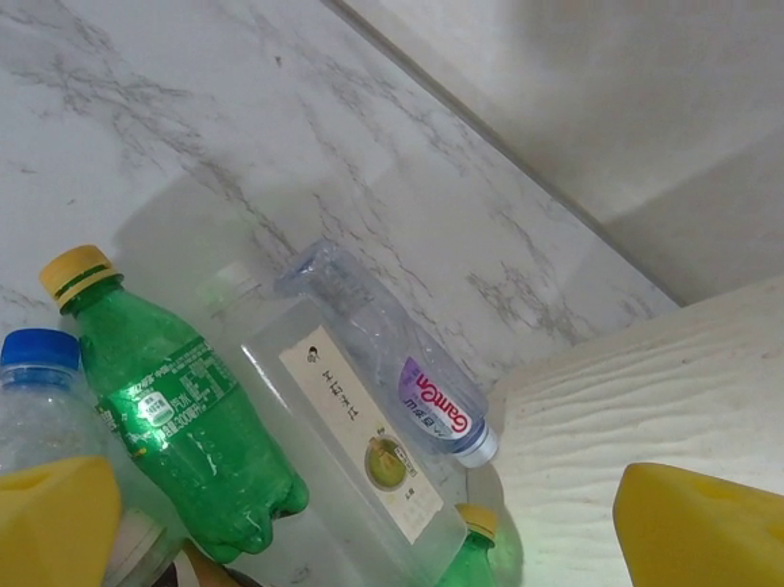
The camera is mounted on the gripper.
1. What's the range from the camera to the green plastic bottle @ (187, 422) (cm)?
22.8 centimetres.
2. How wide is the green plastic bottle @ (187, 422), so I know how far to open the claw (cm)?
5.4 centimetres.
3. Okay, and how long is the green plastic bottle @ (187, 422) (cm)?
16.0 centimetres.
